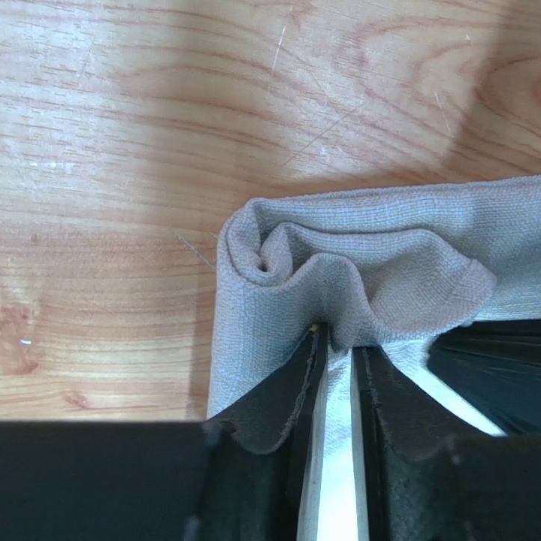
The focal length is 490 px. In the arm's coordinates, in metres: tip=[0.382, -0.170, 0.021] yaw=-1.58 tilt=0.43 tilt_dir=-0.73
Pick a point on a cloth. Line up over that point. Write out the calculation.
Cloth: pixel (397, 264)
Where the gripper would land: (330, 317)
Gap right in the image ≈ 0.018 m
Gap up in the image ≈ 0.023 m
Image right, in the arm's axes = (cos(yaw), sin(yaw)) = (cos(-1.58), sin(-1.58)) = (-0.009, -1.000)
Image up, in the arm's axes = (-sin(yaw), cos(yaw)) = (1.000, -0.009)
Move = gap right × image right + gap up × image up = 0.018 × (-0.009, -1.000) + 0.023 × (1.000, -0.009) = (0.023, -0.018) m
Goal = tip + move = (0.382, -0.170) + (0.023, -0.018) = (0.405, -0.188) m
Distance to move = √(0.023² + (-0.018)²) = 0.029 m
Lined up already (within 0.02 m)? 0.029 ≥ 0.02, so no
